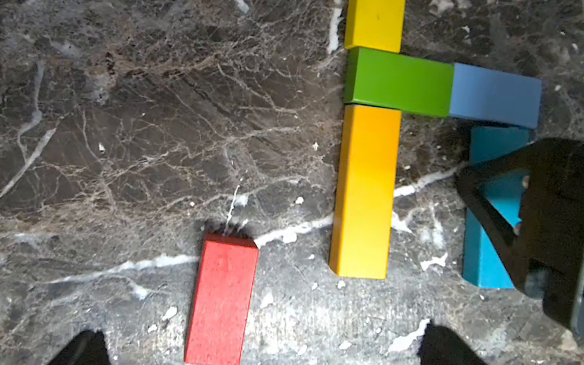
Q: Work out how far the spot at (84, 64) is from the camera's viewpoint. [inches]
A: I'd estimate 7.9 in.
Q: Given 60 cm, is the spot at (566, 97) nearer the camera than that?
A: Yes.
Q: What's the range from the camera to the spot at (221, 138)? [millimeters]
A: Roughly 225 mm from the viewpoint.
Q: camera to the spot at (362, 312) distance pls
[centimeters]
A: The camera is 26.0 cm from the spot at (362, 312).
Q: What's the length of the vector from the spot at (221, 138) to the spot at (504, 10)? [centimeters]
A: Around 19.9 cm.
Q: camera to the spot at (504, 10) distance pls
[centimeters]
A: Maybe 26.0 cm.
